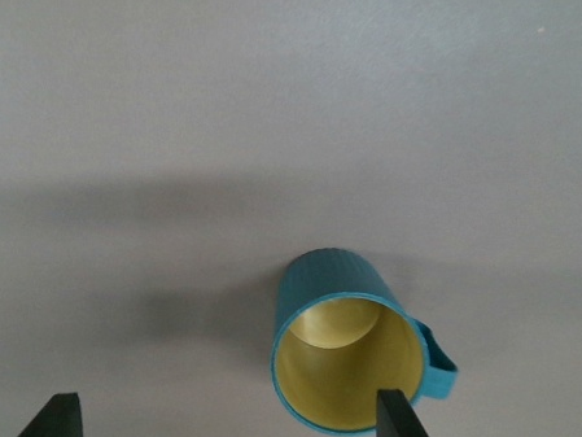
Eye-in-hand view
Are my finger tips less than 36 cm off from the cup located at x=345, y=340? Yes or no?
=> yes
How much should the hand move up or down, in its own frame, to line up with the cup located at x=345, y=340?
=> 4.8 cm down
